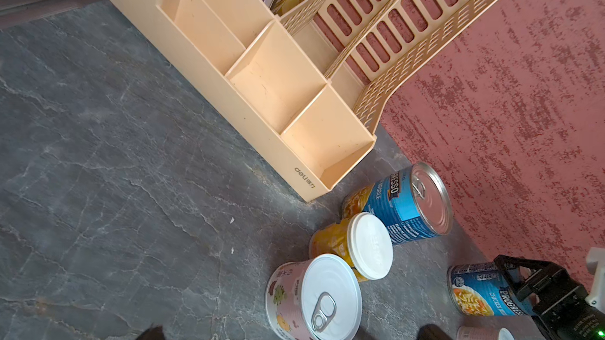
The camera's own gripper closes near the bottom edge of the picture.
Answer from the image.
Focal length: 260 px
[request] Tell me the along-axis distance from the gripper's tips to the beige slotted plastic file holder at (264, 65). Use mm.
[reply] 271mm.
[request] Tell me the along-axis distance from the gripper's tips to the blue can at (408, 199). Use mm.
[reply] 193mm.
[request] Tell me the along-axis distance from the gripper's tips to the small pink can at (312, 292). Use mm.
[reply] 106mm.
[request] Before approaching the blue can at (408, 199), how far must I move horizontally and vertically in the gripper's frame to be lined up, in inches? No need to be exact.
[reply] 5in to the right, then 2in down.
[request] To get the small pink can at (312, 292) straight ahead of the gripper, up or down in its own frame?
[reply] Down.
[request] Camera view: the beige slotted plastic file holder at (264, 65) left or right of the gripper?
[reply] Left.
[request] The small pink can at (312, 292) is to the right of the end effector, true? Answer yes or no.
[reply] Yes.
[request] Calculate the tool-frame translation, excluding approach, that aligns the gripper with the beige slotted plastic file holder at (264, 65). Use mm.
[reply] 31mm to the left, then 72mm up.
